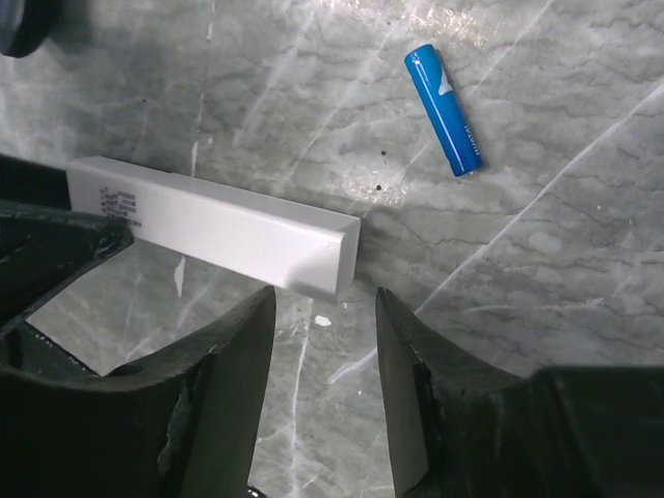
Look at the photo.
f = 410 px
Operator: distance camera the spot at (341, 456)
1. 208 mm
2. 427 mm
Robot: 1.
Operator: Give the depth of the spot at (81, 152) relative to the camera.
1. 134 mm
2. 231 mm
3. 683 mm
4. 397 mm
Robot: 2.
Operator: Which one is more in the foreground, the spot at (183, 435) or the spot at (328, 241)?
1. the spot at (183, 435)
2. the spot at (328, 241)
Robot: 1.
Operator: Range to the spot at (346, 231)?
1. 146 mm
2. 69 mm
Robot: 1.
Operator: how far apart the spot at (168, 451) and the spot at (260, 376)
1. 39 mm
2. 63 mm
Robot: 2.
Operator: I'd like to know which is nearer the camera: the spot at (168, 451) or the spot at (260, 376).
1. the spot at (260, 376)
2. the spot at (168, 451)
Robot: 2.
